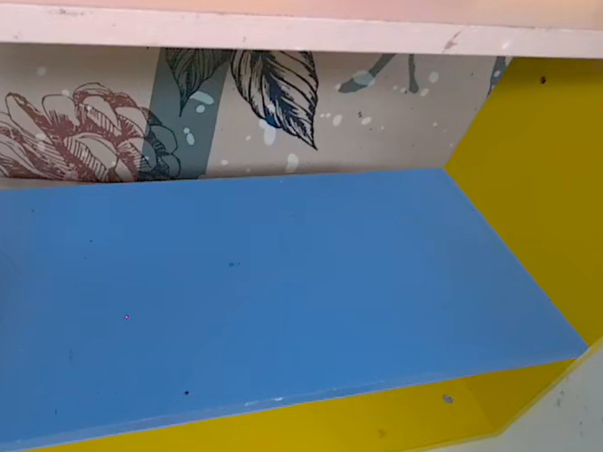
Operator: How far does the camera sit from pixel <463, 432>? A rough figure will do.
Robot: about 64cm
Operator: Is the distance from the camera to pixel <308, 139> greater than the distance to pixel <253, 293>?
Robot: yes
Operator: Depth estimate for pixel <129, 440>, please. A rough figure will do.
Robot: about 50cm
Operator: Kindly provide the distance between pixel <129, 440> and pixel <253, 293>. A rough figure will do.
Robot: about 16cm
Operator: Camera-to-pixel <355, 405> range? A rough figure will do.
Robot: about 61cm
Operator: Tell me the distance from the camera to pixel <527, 312>. A rough figure will do.
Robot: about 57cm
